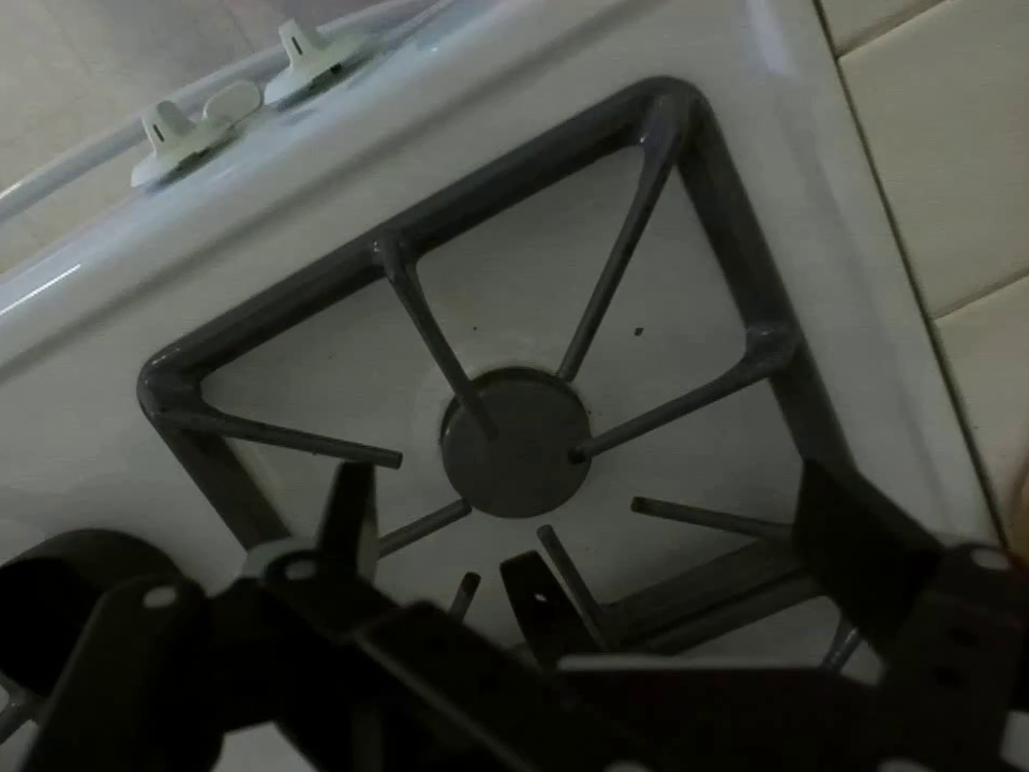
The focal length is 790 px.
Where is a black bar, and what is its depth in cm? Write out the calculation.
Position in the image: (399, 269)
Endpoints: (383, 238), (488, 437)
Size in the image = sqrt((488 - 383)^2 + (437 - 238)^2) = 225 px
Real size ≈ 9.2 cm
Distance from the camera = focal length * real size / size in the image = 790 * 9.2 / 225 = 32.3 cm
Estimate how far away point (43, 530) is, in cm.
38.0
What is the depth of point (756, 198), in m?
0.311
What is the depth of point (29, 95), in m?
1.162
